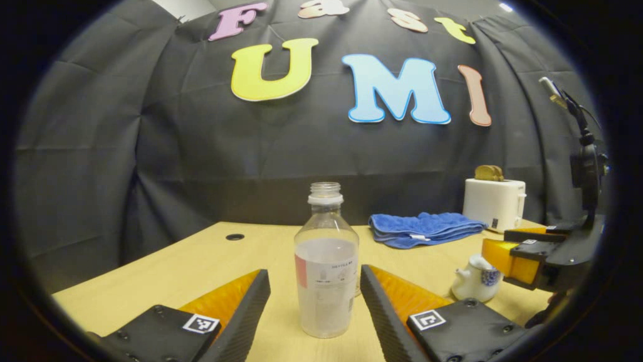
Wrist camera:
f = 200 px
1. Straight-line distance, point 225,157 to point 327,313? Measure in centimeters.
~59.6 cm
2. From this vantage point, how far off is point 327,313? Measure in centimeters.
~15.6 cm
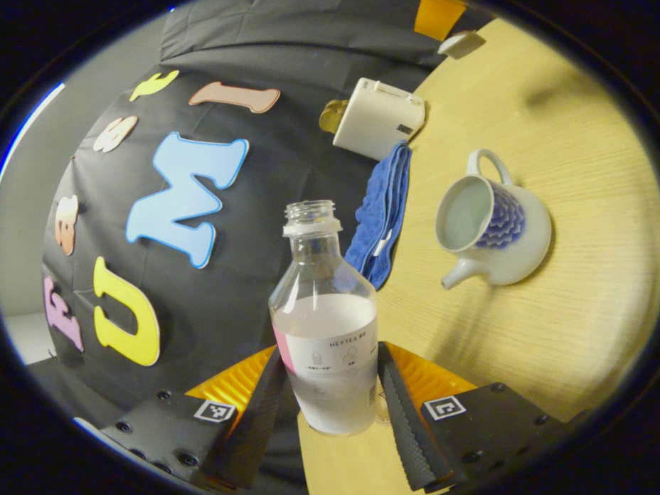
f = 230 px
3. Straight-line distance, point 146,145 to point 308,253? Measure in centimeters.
~71.2 cm
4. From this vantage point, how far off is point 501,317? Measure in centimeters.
~12.8 cm
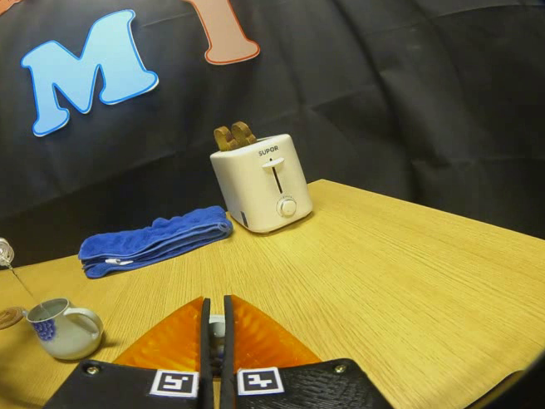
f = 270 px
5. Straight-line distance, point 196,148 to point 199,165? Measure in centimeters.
~5.0 cm
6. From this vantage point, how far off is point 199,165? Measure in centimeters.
~66.1 cm
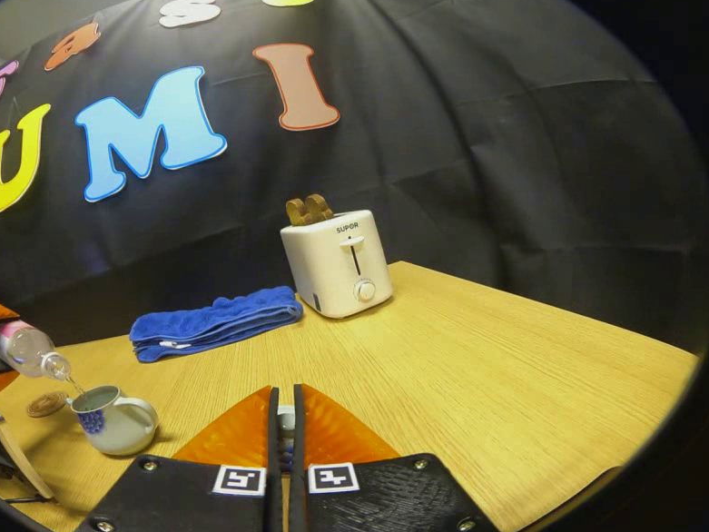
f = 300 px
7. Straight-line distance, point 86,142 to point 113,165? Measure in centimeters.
~13.3 cm
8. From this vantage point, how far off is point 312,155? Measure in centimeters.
~67.1 cm
